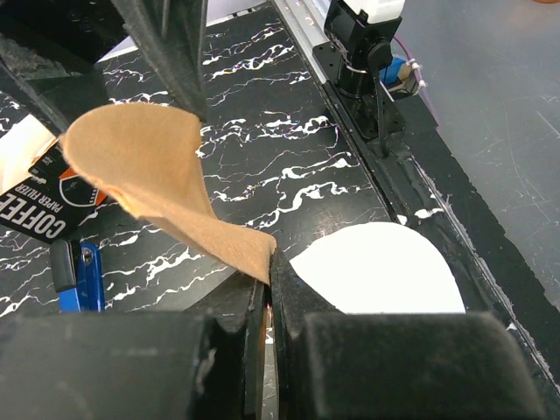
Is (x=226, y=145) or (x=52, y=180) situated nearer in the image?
(x=52, y=180)

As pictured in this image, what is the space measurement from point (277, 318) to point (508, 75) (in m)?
0.641

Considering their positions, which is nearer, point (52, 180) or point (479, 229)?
point (52, 180)

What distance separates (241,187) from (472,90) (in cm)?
39.1

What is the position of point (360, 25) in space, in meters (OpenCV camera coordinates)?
(0.102, -0.218, 0.397)

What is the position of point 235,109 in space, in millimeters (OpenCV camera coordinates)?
(-59, -161, 540)

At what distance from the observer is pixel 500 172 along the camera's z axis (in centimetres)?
47.7

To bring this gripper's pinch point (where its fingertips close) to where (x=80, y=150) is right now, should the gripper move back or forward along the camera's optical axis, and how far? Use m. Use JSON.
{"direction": "back", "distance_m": 0.058}

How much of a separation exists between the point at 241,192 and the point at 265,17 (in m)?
0.350

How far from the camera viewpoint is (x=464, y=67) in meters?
0.550

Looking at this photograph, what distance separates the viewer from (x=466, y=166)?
48.3cm

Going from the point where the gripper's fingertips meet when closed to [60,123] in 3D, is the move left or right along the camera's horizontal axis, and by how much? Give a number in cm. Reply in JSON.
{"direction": "left", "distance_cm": 9.5}

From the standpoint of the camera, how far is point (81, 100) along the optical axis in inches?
6.75

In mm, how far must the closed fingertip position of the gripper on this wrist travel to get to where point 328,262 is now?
57

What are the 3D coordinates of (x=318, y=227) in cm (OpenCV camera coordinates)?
(6.1, 2.0, 46.0)

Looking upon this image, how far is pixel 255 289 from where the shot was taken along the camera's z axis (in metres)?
0.095

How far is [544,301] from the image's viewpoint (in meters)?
0.409

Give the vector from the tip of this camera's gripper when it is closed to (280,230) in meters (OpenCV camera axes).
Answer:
(0.011, 0.006, 0.312)

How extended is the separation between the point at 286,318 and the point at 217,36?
63.5 cm

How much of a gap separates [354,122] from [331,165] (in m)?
0.081

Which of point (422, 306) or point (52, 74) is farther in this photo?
point (422, 306)

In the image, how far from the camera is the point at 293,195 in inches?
18.87

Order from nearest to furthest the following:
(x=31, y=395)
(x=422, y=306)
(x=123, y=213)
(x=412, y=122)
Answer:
(x=31, y=395) < (x=422, y=306) < (x=123, y=213) < (x=412, y=122)

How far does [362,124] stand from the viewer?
20.07 inches

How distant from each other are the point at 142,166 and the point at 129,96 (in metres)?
0.514

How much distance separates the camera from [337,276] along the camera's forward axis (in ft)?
0.633

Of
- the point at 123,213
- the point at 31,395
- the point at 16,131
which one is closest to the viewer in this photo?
the point at 31,395
